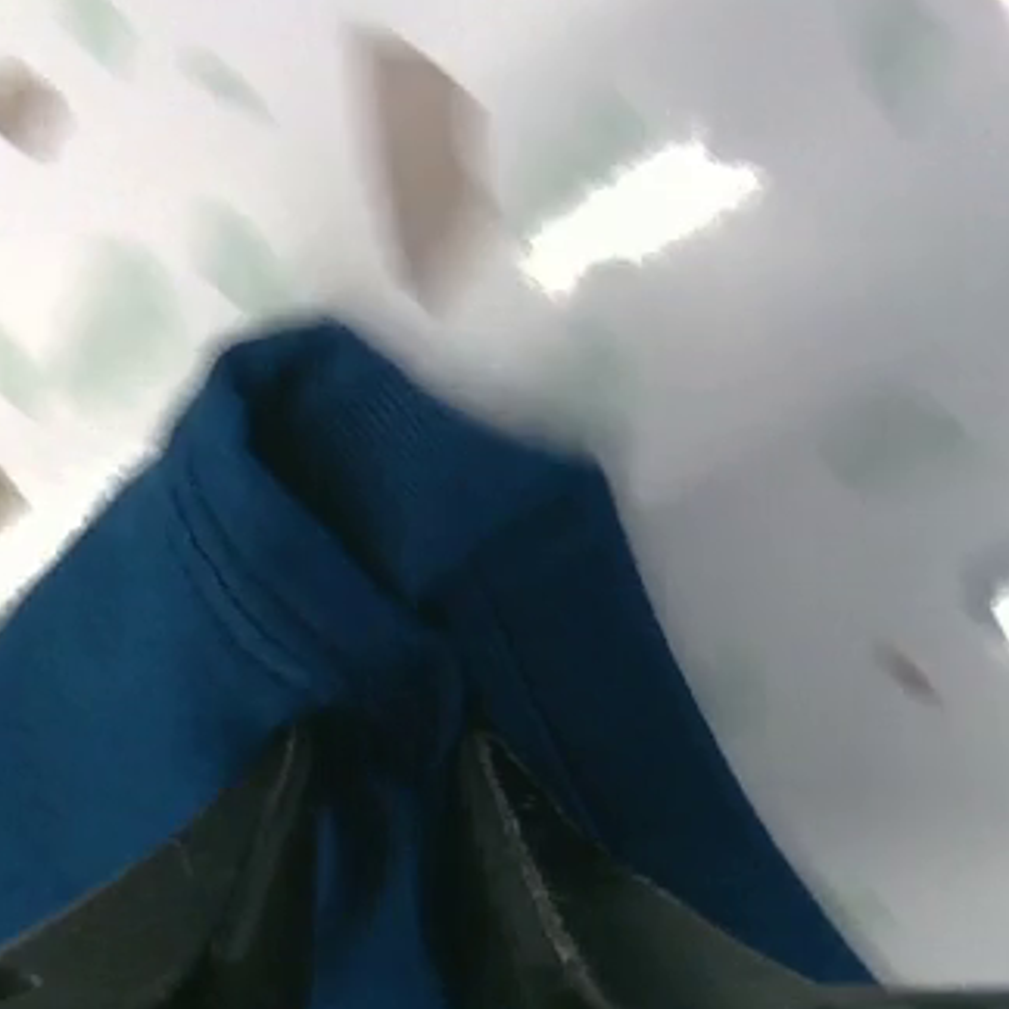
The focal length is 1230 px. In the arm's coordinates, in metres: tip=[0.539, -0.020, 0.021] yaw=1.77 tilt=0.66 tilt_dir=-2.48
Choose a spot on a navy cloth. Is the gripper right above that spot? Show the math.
Navy cloth: pixel (337, 549)
Where the gripper would land: (380, 755)
Offset right in the image ≈ -0.004 m
Offset up in the image ≈ 0.026 m
Image right, in the arm's axes = (cos(yaw), sin(yaw)) = (cos(1.77), sin(1.77)) = (-0.198, 0.980)
Image up, in the arm's axes = (-sin(yaw), cos(yaw)) = (-0.980, -0.198)
Move = offset right * image right + offset up * image up = -0.004 * (-0.198, 0.980) + 0.026 * (-0.980, -0.198) = (-0.025, -0.009) m
New position = tip + move = (0.539, -0.020) + (-0.025, -0.009) = (0.514, -0.029) m
Distance to move = sqrt((-0.025)^2 + (-0.009)^2) = 0.027 m
Lined up (within 0.02 m)? 0.027 >= 0.02, so no
